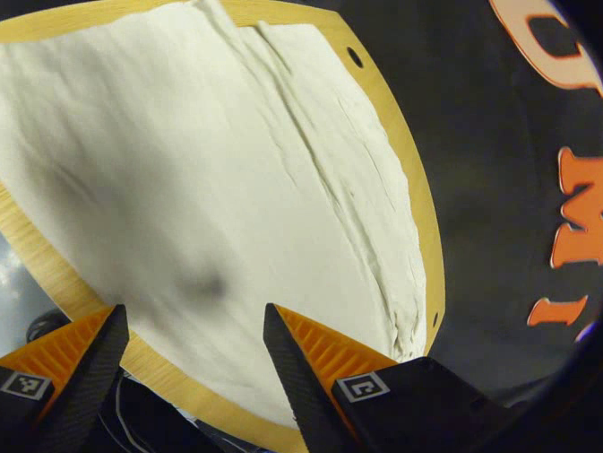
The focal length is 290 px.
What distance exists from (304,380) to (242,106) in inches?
8.94

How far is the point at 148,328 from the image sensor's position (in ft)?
0.51

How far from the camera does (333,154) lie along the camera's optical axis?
1.045 feet

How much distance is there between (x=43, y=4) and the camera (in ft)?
0.77

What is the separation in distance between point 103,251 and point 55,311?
2.480 feet

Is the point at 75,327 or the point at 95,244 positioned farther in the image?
the point at 95,244

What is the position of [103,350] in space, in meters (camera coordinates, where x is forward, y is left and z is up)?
(0.088, 0.075, -0.063)

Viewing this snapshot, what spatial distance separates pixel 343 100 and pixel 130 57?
304 millimetres

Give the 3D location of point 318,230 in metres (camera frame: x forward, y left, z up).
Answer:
(0.285, -0.017, -0.004)

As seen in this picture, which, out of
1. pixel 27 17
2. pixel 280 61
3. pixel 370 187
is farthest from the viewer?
pixel 370 187

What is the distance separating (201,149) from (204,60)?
3.76 inches

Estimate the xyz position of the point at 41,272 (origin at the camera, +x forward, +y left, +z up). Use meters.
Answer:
(0.108, 0.138, -0.035)

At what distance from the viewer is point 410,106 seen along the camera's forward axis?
0.67 m

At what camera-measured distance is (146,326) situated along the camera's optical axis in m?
0.15

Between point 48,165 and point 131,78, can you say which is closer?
point 48,165

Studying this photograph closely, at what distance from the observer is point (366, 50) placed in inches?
24.56

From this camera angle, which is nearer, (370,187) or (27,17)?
(27,17)

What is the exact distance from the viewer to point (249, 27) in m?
0.26

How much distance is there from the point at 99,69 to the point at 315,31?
407 millimetres

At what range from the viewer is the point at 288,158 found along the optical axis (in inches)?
10.08

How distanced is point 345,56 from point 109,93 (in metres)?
0.51

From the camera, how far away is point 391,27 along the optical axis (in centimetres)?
53.5

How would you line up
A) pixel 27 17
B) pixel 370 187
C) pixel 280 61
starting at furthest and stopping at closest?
pixel 370 187, pixel 280 61, pixel 27 17
